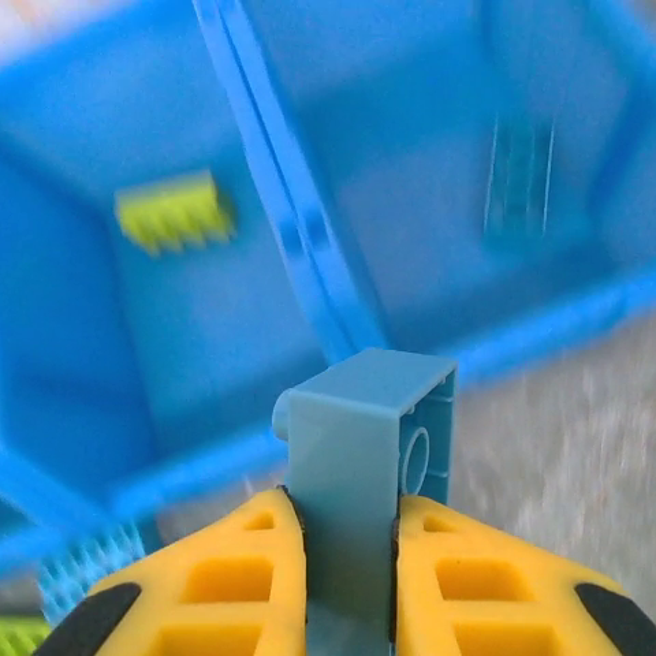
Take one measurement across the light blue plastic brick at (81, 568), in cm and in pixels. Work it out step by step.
True span ≈ 6.8 cm
Edge pixels: (42, 598), (144, 522)
Span in pixels = √((144 − 42)² + (598 − 522)²) = 127 px
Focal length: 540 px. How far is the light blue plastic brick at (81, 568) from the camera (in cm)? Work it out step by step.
Depth = focal length × true span / span in pixels = 540 × 6.8 / 127 = 28.9 cm
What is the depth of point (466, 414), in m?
0.285
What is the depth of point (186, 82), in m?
0.312
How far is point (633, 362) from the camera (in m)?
0.275
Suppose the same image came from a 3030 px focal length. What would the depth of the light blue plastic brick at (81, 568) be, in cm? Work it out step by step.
Depth = focal length × true span / span in pixels = 3030 × 6.8 / 127 = 162.2 cm
